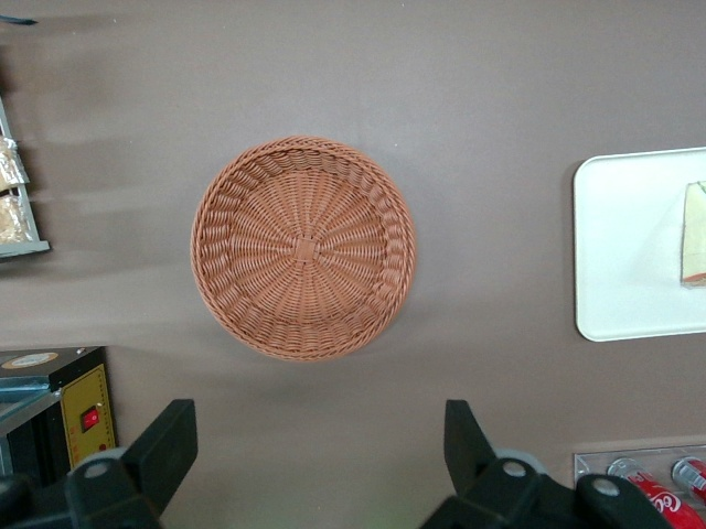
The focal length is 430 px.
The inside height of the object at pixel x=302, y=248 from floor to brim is 4 centimeters.
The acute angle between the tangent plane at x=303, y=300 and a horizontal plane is 3 degrees.
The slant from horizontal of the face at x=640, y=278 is 0 degrees.
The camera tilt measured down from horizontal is 83 degrees.
